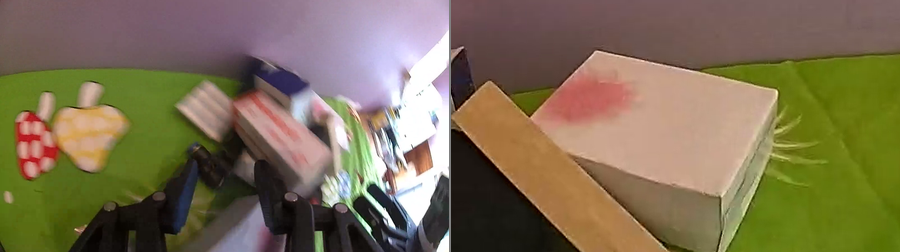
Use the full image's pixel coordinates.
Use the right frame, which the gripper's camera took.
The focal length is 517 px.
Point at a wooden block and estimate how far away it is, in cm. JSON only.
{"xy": [569, 193], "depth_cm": 17.5}
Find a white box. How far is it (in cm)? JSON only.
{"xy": [678, 152], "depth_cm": 18.1}
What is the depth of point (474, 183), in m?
0.171
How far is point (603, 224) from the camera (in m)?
0.175
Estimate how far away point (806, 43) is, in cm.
26.8
